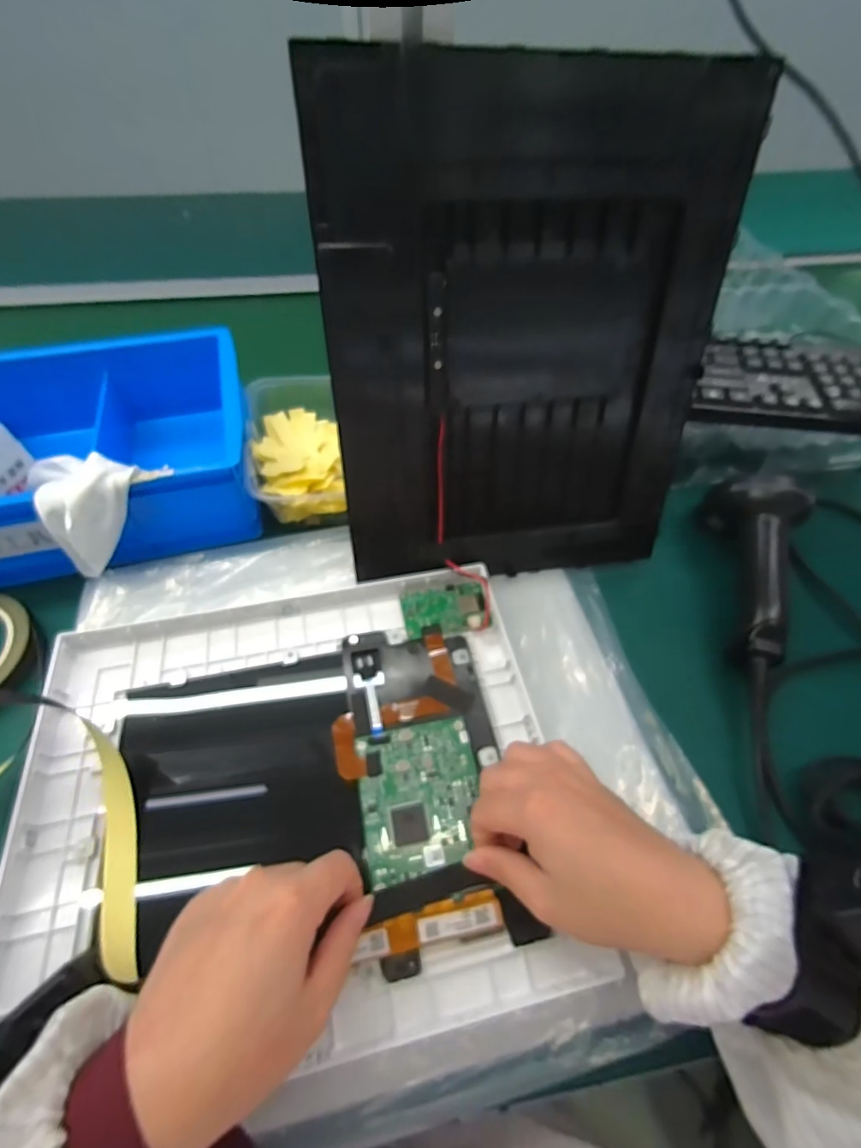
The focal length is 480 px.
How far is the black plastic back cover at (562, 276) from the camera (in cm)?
30.3
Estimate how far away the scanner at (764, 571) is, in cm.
36.3
